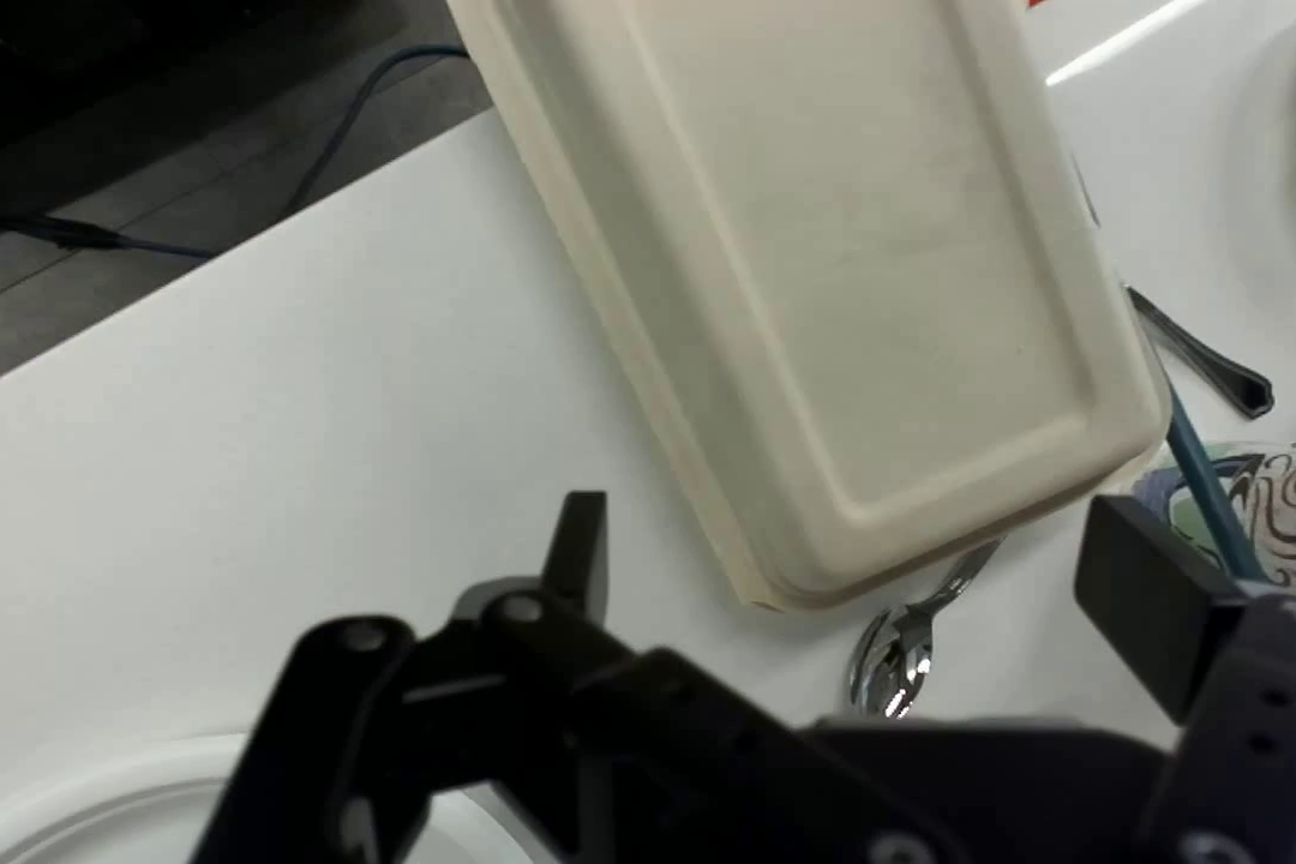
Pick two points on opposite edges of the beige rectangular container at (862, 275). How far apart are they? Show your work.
Physical size ≈ 13.5 cm
Edges: (602, 319), (1052, 125)
Apparent size = √((1052 - 602)² + (319 - 125)²) = 490 px
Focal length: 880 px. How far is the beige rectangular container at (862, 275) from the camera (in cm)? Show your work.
Distance = focal length × physical size / apparent size = 880 × 13.5 / 490 = 24.2 cm
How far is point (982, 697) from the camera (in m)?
0.37
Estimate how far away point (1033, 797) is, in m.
0.09
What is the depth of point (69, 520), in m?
0.27
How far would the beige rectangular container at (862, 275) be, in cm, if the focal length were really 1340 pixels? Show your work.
Distance = focal length × physical size / apparent size = 1340 × 13.5 / 490 = 36.9 cm
